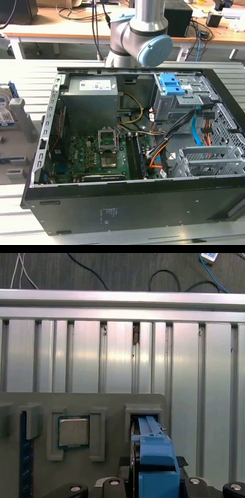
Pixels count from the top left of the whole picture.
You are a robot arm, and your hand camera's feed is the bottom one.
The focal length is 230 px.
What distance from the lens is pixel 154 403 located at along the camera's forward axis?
261mm

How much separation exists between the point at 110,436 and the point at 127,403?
0.043 metres

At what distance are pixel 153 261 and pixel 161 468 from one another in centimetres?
118.9

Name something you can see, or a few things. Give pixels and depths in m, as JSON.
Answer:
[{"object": "square silver chip", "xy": [73, 431], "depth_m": 0.257}]

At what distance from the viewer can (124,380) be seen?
0.897ft

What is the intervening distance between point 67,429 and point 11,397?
0.257 ft

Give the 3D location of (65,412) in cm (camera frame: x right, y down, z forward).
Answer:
(-6.5, 4.2, 26.2)

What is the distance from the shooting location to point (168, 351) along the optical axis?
27.4cm

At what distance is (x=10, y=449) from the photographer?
269 mm

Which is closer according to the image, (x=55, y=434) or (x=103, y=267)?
(x=55, y=434)

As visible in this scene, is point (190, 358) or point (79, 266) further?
point (79, 266)

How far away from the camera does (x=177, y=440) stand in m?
0.267

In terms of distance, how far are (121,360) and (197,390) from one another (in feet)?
0.325

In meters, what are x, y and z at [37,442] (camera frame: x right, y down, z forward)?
(-0.098, 0.078, 0.268)

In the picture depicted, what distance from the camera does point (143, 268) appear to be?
3.706 ft

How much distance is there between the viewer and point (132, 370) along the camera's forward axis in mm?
277

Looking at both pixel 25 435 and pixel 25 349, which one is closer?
pixel 25 435

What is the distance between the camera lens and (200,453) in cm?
26.7
